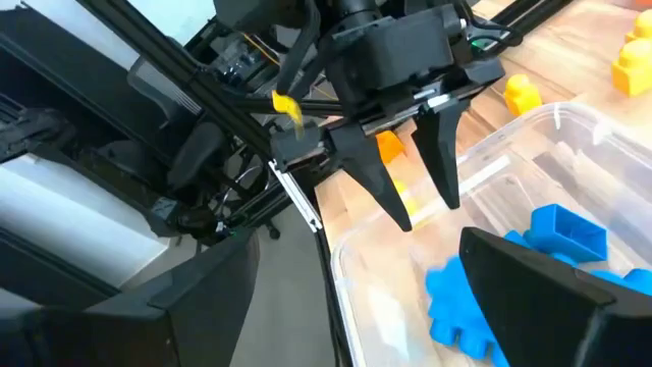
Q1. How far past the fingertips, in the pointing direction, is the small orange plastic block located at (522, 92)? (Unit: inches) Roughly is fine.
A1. About 14 inches

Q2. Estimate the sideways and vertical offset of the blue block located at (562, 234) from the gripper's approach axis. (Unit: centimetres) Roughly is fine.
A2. 22 centimetres right and 10 centimetres down

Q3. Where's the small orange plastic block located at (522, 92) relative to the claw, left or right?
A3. Right

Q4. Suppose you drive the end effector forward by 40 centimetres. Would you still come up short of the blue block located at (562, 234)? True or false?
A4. False

